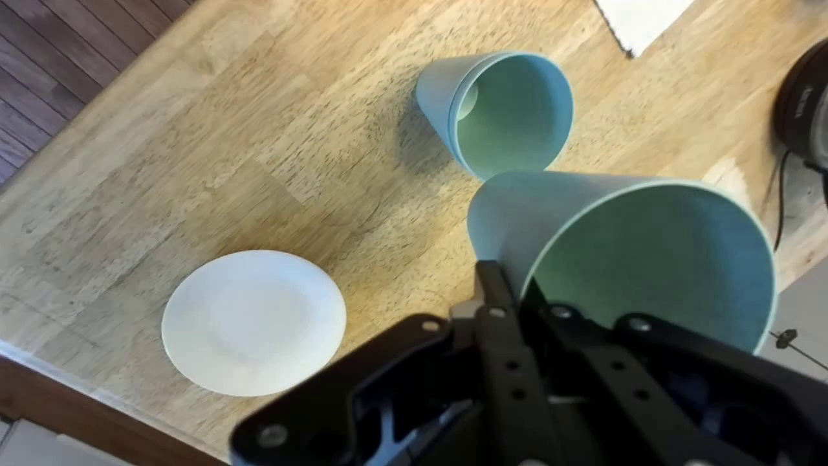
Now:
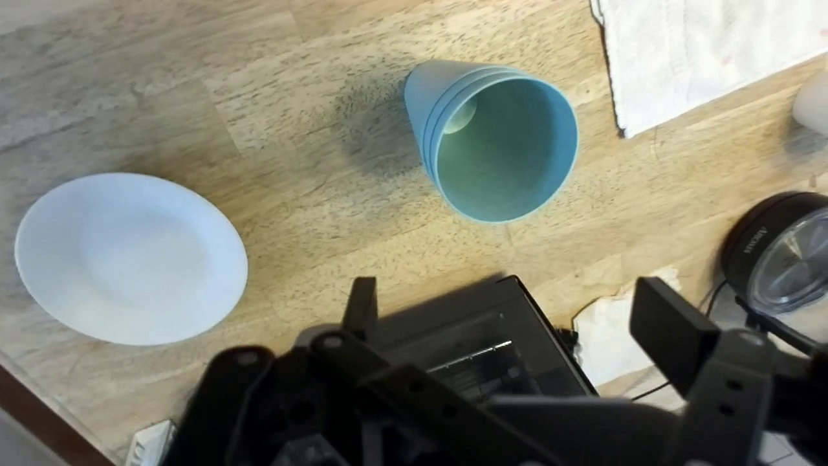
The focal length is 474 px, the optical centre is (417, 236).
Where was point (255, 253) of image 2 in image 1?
[344, 283]
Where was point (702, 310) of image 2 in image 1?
[774, 187]
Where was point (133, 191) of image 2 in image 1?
[233, 268]
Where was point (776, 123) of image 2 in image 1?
out of view
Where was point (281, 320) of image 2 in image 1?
hidden
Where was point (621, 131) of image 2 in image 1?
[628, 52]
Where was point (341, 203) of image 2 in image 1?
[400, 215]
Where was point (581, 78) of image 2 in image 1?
[572, 21]
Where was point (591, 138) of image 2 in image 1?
[602, 70]
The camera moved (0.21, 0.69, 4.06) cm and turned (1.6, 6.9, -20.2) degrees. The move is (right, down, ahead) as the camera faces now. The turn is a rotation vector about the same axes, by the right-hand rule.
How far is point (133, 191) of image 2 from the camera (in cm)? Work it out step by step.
In image 1: (233, 268)
Lens distortion: small
With the camera's turn undone = (233, 268) rotated by (-1.6, -6.9, 20.2) degrees = (163, 204)
Parallax in x = 163 - 133 = 30 px
Pixels from centre = 163 - 417 = -254 px
Depth = (focal length * move right - pixels from centre * move ahead) / parallax = (474 * 0.21 - (-254) * 4.06) / 30 = (99.54 - (-1031.24)) / 30 = 1130.78 / 30 = 37.7 cm
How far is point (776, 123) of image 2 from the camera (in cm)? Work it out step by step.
In image 1: out of view, so can't triangulate
Estimated depth ~ 51.2 cm
